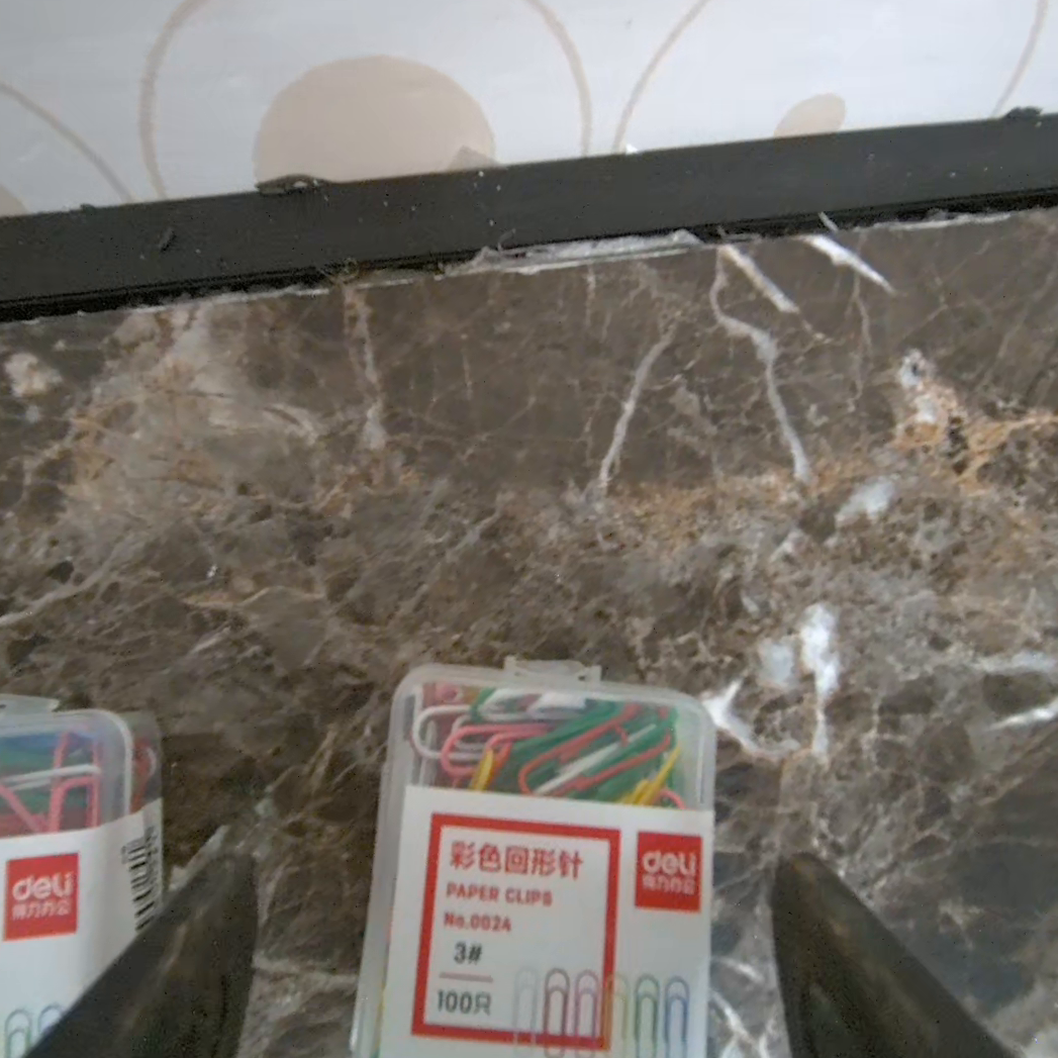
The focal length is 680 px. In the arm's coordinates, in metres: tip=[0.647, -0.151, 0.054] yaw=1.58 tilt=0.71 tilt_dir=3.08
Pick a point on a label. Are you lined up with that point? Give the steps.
Label: pixel (555, 899)
Going straight down, the gripper lands at: (510, 885)
Error right in the picture: about 0.006 m
Error up in the picture: about -0.002 m
Picture right, in the arm's axes = (cos(yaw), sin(yaw)) = (cos(1.58), sin(1.58)) = (-0.009, 1.000)
Picture up, in the arm's axes = (-sin(yaw), cos(yaw)) = (-1.000, -0.009)
Move = error right * picture right + error up * picture up = 0.006 * (-0.009, 1.000) + (-0.002) * (-1.000, -0.009) = (0.002, 0.006) m
Target = tip + move = (0.647, -0.151) + (0.002, 0.006) = (0.649, -0.145) m
Distance to move = sqrt(0.002^2 + 0.006^2) = 0.006 m
Lined up (within 0.02 m)? 0.006 < 0.02, so yes
